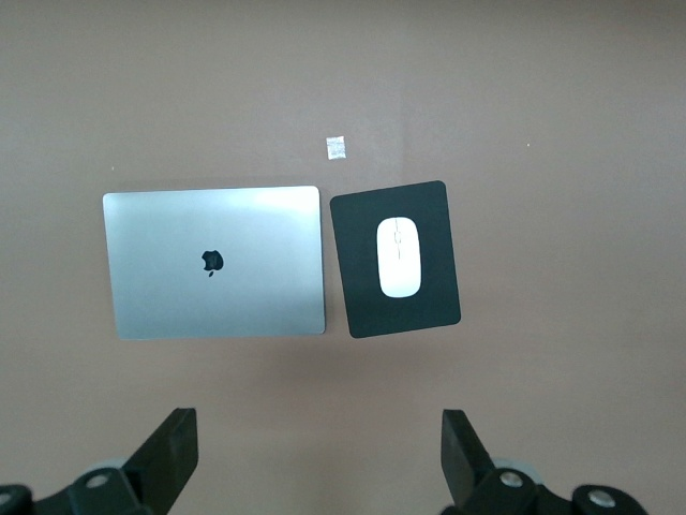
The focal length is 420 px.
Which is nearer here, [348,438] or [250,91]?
[250,91]

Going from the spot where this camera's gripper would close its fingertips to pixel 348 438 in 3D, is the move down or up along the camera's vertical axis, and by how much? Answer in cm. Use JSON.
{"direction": "down", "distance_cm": 20.6}

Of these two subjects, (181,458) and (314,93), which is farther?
(314,93)

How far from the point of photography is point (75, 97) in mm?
567

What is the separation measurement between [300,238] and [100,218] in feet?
0.95

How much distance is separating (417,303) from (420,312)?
0.60 inches

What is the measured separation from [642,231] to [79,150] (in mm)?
803

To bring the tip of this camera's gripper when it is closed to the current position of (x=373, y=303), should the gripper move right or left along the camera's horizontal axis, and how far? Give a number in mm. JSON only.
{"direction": "right", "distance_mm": 50}

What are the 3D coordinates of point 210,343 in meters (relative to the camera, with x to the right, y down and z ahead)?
(-0.201, 0.121, 0.613)

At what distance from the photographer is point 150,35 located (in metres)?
0.56

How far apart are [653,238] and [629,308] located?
105 mm

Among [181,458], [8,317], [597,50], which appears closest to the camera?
[181,458]

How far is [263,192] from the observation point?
574 mm

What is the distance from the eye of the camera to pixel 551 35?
21.69 inches

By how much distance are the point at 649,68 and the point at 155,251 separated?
72.2 centimetres

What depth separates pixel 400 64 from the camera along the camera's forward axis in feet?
1.83

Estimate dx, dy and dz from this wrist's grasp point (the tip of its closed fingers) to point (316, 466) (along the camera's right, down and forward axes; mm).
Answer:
(-35, 253, 475)

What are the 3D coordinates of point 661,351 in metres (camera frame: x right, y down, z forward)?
(0.468, 0.132, 0.610)

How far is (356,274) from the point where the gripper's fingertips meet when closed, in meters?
0.44

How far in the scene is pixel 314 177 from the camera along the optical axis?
0.58 meters

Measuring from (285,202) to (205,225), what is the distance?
11.8 centimetres

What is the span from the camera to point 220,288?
0.59m

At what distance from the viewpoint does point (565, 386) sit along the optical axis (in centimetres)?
61.8

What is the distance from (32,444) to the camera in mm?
639

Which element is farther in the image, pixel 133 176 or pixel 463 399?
pixel 463 399

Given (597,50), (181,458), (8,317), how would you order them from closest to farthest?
1. (181,458)
2. (597,50)
3. (8,317)

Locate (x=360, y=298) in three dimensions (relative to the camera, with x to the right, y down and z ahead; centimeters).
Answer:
(2.1, 5.3, 60.2)
